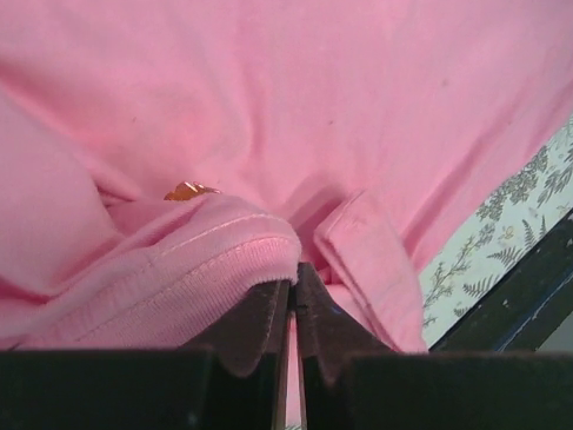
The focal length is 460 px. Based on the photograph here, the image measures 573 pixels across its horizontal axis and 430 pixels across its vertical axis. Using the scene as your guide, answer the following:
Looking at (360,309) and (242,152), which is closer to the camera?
(242,152)

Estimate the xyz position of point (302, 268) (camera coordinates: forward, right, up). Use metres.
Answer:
(0.133, 0.005, -0.015)

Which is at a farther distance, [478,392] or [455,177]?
[455,177]

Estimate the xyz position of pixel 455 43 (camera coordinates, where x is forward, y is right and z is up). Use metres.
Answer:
(0.251, 0.094, 0.095)

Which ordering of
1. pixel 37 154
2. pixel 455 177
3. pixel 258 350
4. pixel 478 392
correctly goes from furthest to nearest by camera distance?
1. pixel 455 177
2. pixel 37 154
3. pixel 258 350
4. pixel 478 392

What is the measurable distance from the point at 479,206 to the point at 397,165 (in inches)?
3.60

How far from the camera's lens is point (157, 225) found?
0.430ft

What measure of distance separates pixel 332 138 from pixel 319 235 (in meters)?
0.05

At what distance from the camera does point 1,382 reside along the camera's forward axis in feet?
0.11

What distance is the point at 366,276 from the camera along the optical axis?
0.23 meters

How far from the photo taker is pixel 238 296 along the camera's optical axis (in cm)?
12.1

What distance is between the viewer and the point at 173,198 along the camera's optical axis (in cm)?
19.1

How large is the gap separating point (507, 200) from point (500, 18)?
130 mm

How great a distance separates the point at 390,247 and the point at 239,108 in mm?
100

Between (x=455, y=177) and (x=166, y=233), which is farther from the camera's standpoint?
(x=455, y=177)

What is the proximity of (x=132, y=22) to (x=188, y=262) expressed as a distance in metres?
0.10

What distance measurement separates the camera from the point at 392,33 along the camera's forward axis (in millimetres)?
227

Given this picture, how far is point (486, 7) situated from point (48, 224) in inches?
9.74

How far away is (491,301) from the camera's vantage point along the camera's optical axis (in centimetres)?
36.8

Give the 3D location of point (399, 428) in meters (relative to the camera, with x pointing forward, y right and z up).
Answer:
(0.030, 0.008, -0.014)

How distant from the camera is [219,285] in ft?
0.40

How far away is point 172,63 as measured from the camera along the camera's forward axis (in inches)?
6.95

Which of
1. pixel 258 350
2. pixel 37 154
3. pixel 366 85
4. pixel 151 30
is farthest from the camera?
pixel 366 85
